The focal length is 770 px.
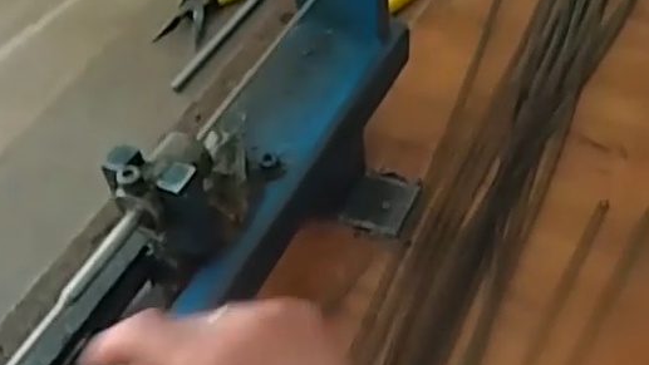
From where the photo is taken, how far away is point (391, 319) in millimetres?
499

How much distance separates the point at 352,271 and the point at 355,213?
0.05 metres

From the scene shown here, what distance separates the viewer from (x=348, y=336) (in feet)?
1.60

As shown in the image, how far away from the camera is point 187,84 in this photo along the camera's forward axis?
68.3 cm

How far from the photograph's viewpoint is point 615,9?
2.277 feet

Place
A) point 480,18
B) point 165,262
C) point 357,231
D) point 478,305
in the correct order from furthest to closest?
point 480,18 → point 357,231 → point 478,305 → point 165,262

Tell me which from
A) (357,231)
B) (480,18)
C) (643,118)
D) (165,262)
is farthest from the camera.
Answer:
(480,18)

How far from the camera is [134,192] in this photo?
400 millimetres

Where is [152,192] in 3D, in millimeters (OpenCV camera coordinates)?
(-88, 5, 400)

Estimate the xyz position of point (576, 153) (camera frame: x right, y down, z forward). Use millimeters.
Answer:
(197, -23, 587)

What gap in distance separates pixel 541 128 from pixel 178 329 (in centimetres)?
37.2

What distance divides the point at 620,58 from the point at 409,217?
0.26 meters

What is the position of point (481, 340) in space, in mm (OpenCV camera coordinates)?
(100, 101, 481)

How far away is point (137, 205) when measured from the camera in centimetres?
40.3

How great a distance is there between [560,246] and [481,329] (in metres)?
0.10

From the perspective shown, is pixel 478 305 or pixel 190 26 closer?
pixel 478 305

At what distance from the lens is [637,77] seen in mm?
642

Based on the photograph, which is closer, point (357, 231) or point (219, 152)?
point (219, 152)

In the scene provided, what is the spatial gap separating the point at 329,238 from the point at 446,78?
0.20m

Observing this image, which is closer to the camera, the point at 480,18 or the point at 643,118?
the point at 643,118

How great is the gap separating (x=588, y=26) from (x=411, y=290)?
0.33 m

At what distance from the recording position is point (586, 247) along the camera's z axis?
531 mm

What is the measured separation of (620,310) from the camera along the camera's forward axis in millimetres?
494
